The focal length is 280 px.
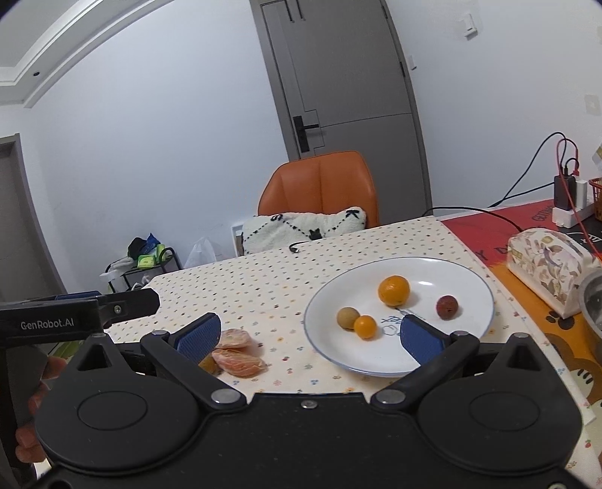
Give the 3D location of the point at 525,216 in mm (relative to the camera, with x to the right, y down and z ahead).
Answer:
(480, -70, 485)

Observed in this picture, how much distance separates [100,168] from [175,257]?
101.6 centimetres

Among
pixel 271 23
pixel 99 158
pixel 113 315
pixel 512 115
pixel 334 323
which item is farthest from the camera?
pixel 99 158

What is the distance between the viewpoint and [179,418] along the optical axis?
4.5 centimetres

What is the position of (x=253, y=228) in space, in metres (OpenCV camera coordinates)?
(-0.210, -0.074, 1.045)

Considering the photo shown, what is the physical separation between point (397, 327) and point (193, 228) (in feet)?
6.274

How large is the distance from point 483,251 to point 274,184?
0.863 meters

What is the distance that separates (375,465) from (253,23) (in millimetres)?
2104

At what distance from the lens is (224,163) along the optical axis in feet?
5.836

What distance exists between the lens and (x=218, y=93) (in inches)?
62.96

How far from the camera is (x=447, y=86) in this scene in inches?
44.05

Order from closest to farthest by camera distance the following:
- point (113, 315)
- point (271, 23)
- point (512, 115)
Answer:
point (113, 315), point (512, 115), point (271, 23)

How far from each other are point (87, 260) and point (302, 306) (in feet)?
8.700

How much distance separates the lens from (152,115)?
1628mm

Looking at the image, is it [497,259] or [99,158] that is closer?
[497,259]

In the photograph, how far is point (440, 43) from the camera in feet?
3.214

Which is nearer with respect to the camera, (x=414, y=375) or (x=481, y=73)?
(x=414, y=375)

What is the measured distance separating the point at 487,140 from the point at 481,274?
93.6 cm

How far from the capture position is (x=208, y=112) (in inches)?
64.79

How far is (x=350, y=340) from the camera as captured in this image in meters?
0.302

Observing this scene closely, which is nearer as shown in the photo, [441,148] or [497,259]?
[497,259]

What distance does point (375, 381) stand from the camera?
244 mm

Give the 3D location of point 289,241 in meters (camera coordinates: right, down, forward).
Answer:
(-0.068, -0.024, 0.983)
